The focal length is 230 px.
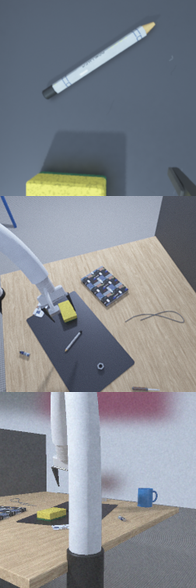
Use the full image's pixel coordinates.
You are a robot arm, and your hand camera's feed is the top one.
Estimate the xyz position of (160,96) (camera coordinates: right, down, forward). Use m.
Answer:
(0.057, -0.002, 0.211)

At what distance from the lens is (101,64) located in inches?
8.62

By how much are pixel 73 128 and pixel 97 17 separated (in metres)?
0.110

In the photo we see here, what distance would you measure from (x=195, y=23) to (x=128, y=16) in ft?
0.196

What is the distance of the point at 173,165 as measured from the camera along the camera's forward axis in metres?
0.206

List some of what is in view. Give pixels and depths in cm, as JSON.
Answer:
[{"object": "pencil", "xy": [98, 60], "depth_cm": 21.0}]

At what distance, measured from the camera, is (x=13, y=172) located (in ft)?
0.733

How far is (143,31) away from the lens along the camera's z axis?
206 mm

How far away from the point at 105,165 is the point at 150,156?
0.138 feet

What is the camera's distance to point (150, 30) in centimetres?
21.5

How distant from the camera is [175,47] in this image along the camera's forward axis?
212 mm

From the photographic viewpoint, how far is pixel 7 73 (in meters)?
0.230

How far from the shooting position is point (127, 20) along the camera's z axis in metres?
0.218

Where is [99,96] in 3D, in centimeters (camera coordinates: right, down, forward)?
(0.1, -0.2, 21.7)
